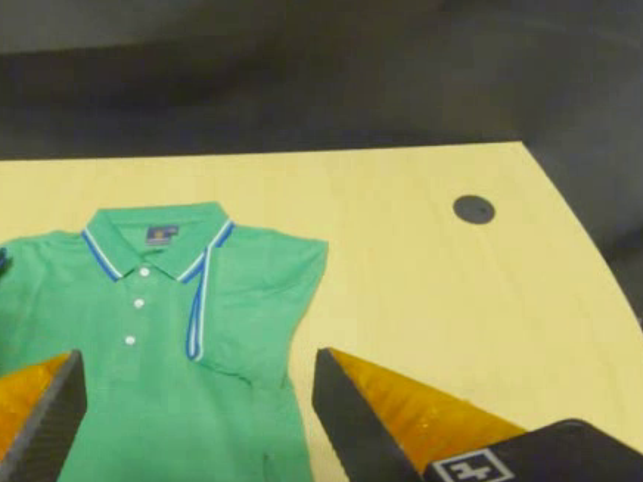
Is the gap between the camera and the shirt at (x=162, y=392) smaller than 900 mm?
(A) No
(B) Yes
B
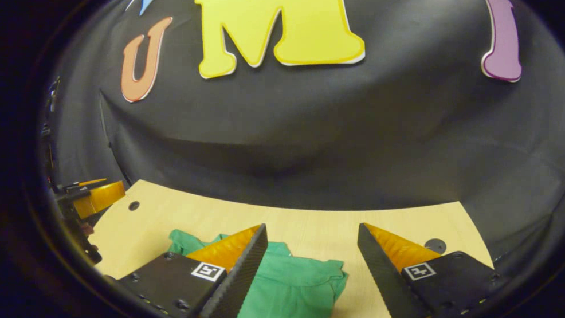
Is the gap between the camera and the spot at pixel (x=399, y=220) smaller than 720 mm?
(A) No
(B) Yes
B
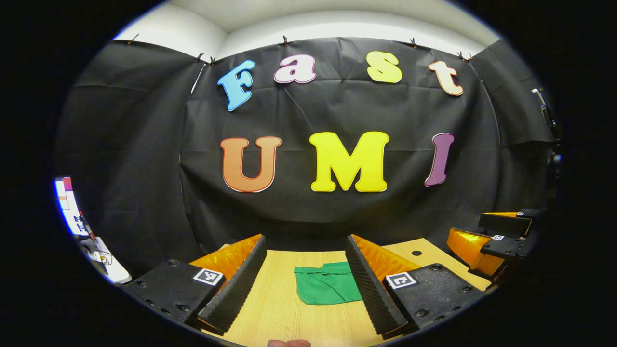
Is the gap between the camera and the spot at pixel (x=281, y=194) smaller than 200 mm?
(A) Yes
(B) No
B
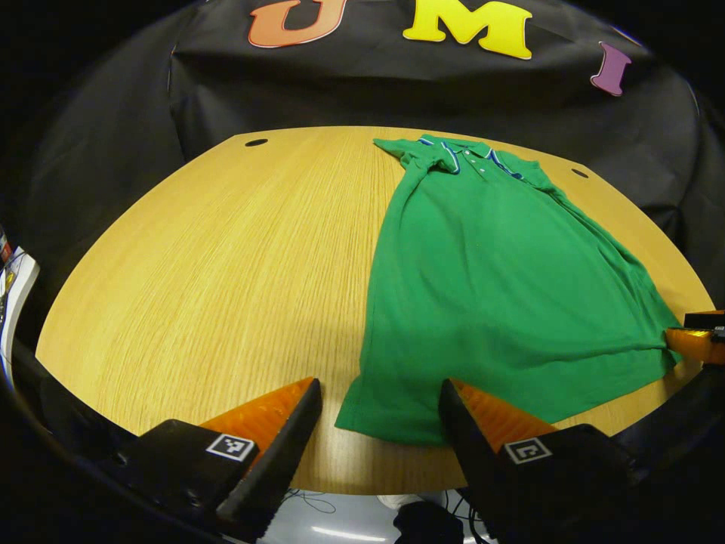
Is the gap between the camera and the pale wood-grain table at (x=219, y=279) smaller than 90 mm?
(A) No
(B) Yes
A
